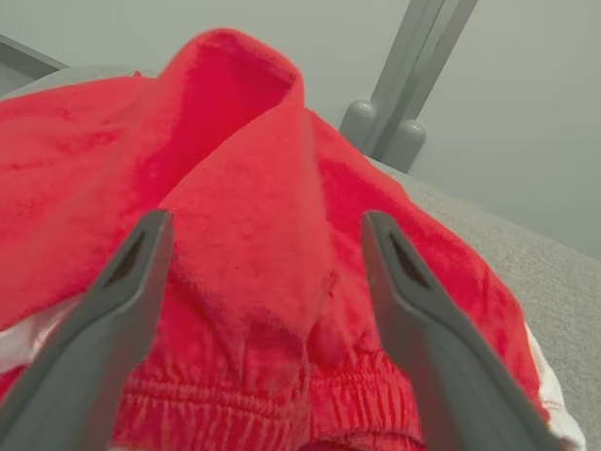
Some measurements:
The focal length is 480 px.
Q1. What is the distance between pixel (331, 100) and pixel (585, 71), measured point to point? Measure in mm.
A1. 265 mm.

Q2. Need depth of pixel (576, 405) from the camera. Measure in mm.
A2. 199 mm.

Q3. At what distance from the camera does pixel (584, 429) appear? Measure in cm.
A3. 19 cm.

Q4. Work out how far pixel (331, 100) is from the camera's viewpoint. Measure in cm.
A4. 59 cm.

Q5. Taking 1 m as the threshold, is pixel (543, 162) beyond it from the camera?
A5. No.

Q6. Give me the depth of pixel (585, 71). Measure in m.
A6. 0.49 m.

